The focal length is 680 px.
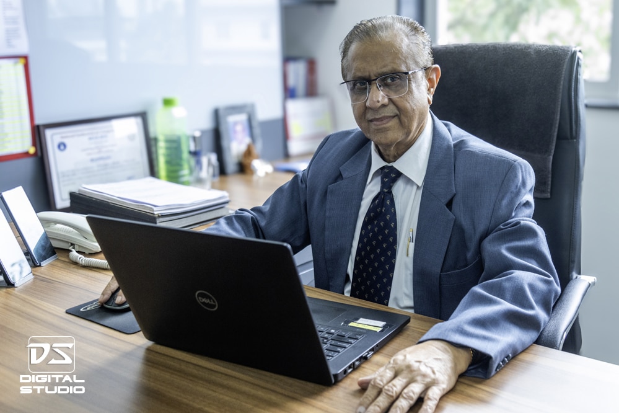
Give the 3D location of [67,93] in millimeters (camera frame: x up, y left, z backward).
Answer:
(349, 751, -2096)

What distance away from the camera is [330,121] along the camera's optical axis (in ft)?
9.96

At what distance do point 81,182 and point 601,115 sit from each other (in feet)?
5.88

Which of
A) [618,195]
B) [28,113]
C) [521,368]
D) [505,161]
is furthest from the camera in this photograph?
[618,195]

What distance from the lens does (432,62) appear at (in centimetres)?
157

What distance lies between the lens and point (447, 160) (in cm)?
146

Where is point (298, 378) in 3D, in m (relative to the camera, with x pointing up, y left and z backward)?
(-0.27, 0.02, -1.05)

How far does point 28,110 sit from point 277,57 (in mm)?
1049

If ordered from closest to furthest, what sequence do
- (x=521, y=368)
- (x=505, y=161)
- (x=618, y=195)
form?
(x=521, y=368)
(x=505, y=161)
(x=618, y=195)

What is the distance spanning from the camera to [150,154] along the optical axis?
2.33 metres

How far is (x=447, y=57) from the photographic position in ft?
5.59

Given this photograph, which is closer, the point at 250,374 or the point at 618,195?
the point at 250,374

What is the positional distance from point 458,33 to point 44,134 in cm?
177

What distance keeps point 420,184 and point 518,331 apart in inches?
17.9

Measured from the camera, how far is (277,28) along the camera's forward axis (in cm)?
270

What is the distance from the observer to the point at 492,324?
1.09 m

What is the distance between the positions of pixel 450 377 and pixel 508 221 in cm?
43

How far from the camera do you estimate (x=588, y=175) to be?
2438 millimetres

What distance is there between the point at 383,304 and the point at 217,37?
1402mm

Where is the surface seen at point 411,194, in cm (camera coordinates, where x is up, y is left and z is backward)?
(3, -23, -150)

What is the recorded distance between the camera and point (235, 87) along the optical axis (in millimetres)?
2586

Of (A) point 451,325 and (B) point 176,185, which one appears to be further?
(B) point 176,185

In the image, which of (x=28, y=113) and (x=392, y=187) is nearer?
(x=392, y=187)
